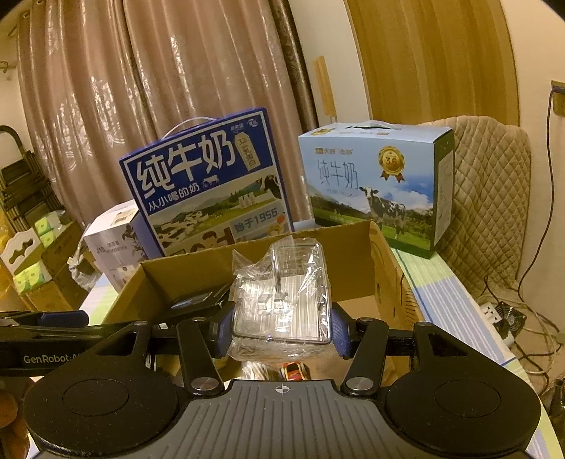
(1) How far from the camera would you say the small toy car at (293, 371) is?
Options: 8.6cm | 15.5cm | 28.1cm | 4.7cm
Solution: 28.1cm
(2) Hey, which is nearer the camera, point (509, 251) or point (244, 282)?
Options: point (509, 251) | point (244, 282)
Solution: point (244, 282)
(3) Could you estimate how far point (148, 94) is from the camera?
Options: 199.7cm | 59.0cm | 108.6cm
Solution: 108.6cm
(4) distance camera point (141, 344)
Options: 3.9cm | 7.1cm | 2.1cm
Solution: 7.1cm
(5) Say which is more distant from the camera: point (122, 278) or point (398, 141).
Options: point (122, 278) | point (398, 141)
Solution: point (122, 278)
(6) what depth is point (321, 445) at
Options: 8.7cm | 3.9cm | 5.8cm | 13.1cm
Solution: 3.9cm
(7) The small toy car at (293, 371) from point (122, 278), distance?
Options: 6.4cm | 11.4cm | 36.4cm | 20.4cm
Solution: 36.4cm
